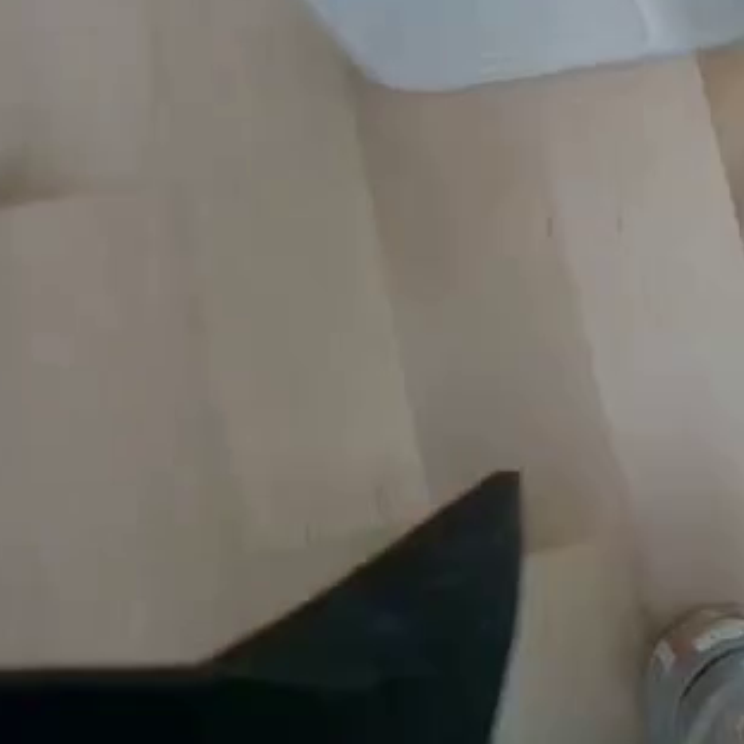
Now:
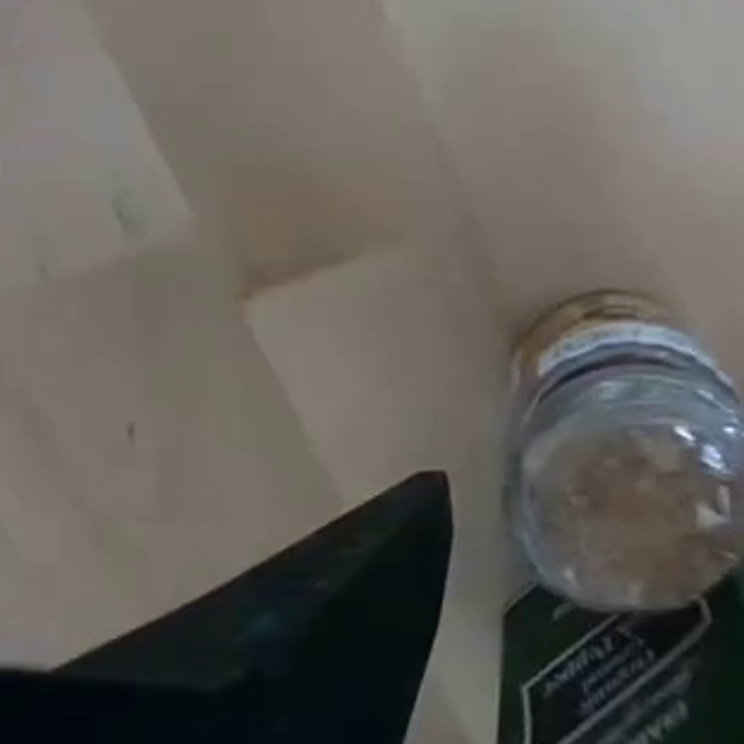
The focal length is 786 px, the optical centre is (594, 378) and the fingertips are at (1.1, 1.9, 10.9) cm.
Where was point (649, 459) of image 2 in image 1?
out of view
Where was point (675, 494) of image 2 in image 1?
out of view
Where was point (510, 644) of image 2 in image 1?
out of view
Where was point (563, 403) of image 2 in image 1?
[716, 679]
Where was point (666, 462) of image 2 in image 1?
out of view
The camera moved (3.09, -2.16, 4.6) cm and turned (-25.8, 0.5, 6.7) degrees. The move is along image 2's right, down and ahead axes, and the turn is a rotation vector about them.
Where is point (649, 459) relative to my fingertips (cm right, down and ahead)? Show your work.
In image 1: out of view, so can't triangulate
Estimated depth ≈ 10.8 cm
Right of the camera = (x - centre x) × depth / focal length = (649 - 594) × 10.8 / 786 = 0.8 cm
Down from the camera = (y - centre y) × depth / focal length = (459 - 378) × 10.8 / 786 = 1.1 cm
From the fingertips = (right, down, depth) - fingertips = (0.8, 1.1, 10.8) - (1.1, 1.9, 10.9) = (-0.3, -0.8, -0.1) cm
If I closed now, would that point be between the fingertips? yes
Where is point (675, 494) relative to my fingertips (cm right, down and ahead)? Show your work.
In image 1: out of view, so can't triangulate
Estimated depth ≈ 11.0 cm
Right of the camera = (x - centre x) × depth / focal length = (675 - 594) × 11.0 / 786 = 1.1 cm
Down from the camera = (y - centre y) × depth / focal length = (494 - 378) × 11.0 / 786 = 1.6 cm
From the fingertips = (right, down, depth) - fingertips = (1.1, 1.6, 11.0) - (1.1, 1.9, 10.9) = (0.0, -0.3, 0.1) cm
If I closed now, would that point be between the fingertips? yes
